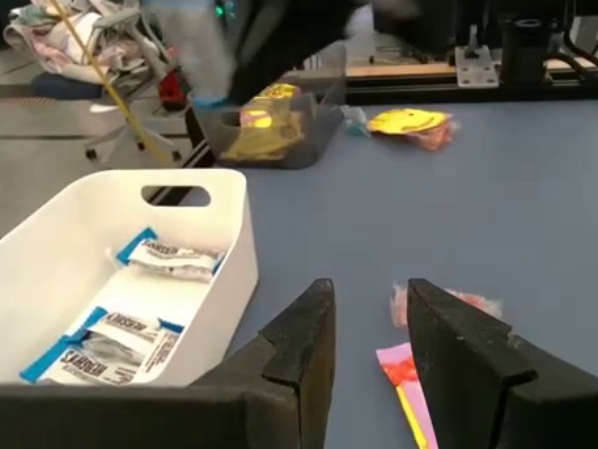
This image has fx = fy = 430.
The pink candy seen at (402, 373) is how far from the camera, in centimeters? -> Roughly 22.9 cm from the viewpoint.
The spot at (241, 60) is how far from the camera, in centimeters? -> Roughly 23.3 cm from the viewpoint.
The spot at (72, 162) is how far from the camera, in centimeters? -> Roughly 262.1 cm from the viewpoint.
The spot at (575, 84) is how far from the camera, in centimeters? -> Roughly 49.3 cm from the viewpoint.
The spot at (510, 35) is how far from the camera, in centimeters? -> Roughly 50.4 cm from the viewpoint.
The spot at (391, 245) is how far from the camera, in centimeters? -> Roughly 33.3 cm from the viewpoint.
